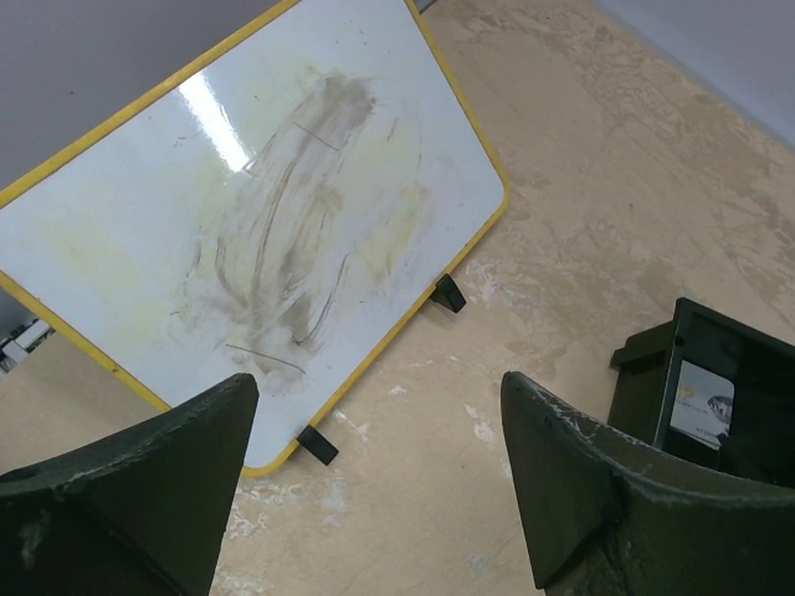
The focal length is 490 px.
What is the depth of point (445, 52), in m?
0.47
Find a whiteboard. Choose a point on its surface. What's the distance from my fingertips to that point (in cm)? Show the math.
Where the fingertips would meet: pixel (376, 383), depth ≈ 14.8 cm
Whiteboard: pixel (261, 226), depth ≈ 29.1 cm
Ahead = object depth - fingertip depth = 29.1 - 14.8 = 14.3 cm
Right of the fingertips ≈ -7.8 cm
Down from the fingertips ≈ -7.0 cm
Distance = √(ahead² + right² + down²) = √(14.3² + (-7.8)² + (-7.0)²) = 17.7 cm
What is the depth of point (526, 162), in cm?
44.9
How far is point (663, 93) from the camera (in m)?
0.50
